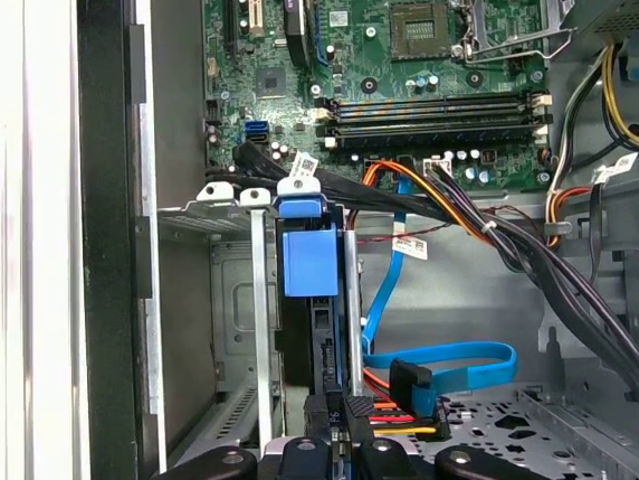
How far from the camera would you say pixel 141,15 is (cm)? Format: JSON
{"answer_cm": 17.5}
Report the depth value at pixel 43,386. Give it in cm. Format: JSON
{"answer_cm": 34.1}
From this vantage point, how far off is the disk near 312,331 (cm)? Format: JSON
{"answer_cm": 18.2}
Which one is closer to the lens, pixel 307,235 or pixel 558,101, in this image? Format: JSON
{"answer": "pixel 307,235"}
How far does pixel 17,29 lie from the point of view of this shot (cm)? Format: JSON
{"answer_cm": 35.6}
